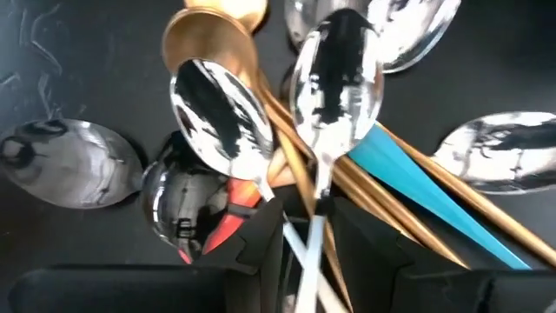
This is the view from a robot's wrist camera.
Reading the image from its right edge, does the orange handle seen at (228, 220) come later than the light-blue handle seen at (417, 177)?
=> yes
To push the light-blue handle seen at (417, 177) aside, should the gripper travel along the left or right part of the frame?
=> right
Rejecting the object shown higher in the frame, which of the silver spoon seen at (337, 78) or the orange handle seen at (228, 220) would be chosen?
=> the orange handle
